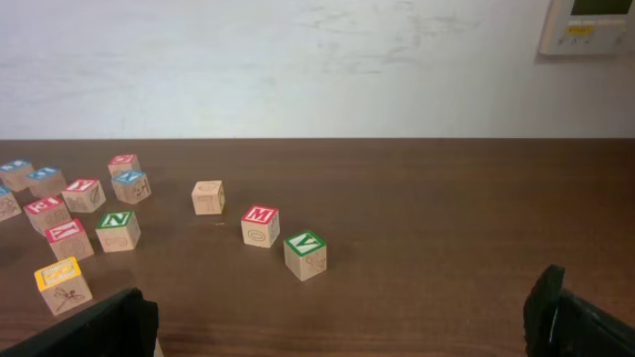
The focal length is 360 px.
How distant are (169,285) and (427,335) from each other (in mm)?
232

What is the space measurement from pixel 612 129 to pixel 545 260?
1.365 ft

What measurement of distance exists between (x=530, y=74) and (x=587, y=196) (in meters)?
0.22

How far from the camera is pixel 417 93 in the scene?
590 mm

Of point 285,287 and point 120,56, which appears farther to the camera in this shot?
point 120,56

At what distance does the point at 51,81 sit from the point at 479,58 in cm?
70.0

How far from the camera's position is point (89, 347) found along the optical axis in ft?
0.23

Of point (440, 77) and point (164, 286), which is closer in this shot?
point (164, 286)

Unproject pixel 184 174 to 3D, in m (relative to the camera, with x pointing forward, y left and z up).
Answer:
(0.525, 0.194, 0.006)

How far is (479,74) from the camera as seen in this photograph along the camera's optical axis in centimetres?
57.2

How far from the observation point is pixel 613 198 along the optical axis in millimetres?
449

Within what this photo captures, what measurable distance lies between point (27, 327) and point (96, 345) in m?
0.31

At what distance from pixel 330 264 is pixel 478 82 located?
0.41m

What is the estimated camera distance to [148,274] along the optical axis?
0.35 m

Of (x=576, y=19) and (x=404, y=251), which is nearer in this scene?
(x=404, y=251)

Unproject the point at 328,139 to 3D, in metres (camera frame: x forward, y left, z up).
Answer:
(0.628, -0.019, 0.068)

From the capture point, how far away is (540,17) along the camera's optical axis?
1.730ft

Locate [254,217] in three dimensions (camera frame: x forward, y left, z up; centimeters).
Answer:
(37.4, 6.5, -4.0)

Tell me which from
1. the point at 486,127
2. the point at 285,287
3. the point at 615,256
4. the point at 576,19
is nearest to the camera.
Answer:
the point at 285,287

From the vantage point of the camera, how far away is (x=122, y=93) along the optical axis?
604 mm

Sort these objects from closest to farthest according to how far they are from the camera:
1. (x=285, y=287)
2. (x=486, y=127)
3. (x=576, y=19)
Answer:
(x=285, y=287)
(x=576, y=19)
(x=486, y=127)

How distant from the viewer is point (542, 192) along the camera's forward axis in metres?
0.47

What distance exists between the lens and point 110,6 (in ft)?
1.76
